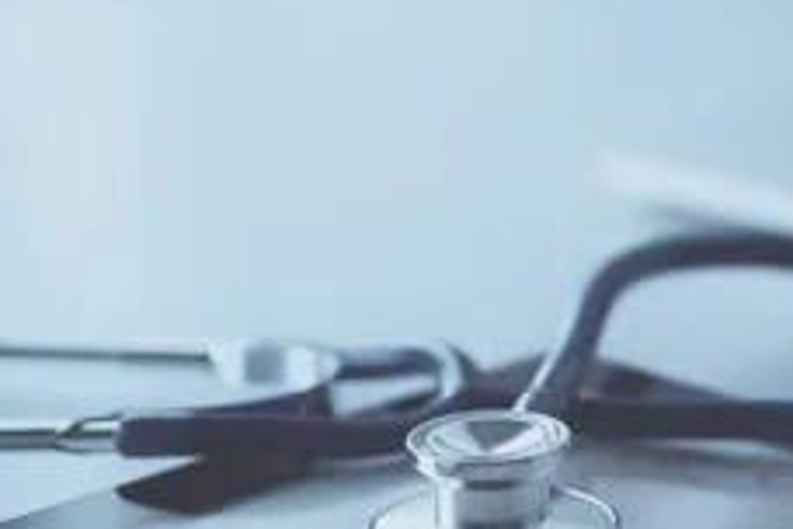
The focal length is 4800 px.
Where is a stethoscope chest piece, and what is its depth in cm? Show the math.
Pixel: (492, 506)
Edge pixels: (370, 523), (610, 506)
Apparent size = sqrt((610 - 370)^2 + (523 - 506)^2) = 241 px
Real size ≈ 4.4 cm
Depth = focal length * real size / apparent size = 4800 * 4.4 / 241 = 87.6 cm
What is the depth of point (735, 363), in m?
1.058
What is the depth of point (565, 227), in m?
1.179
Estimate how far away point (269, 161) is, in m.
1.246
